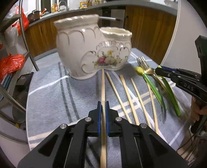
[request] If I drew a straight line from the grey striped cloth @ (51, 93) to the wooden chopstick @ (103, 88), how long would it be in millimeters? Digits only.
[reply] 115
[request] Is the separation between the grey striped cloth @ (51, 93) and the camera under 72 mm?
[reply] nope
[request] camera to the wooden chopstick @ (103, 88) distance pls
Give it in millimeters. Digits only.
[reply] 157
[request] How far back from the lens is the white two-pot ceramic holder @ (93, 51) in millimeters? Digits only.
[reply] 128
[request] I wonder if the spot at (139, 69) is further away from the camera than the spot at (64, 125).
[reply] yep
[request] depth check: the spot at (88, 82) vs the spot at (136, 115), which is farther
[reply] spot at (88, 82)
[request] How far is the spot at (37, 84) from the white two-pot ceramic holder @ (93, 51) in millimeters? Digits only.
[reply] 174
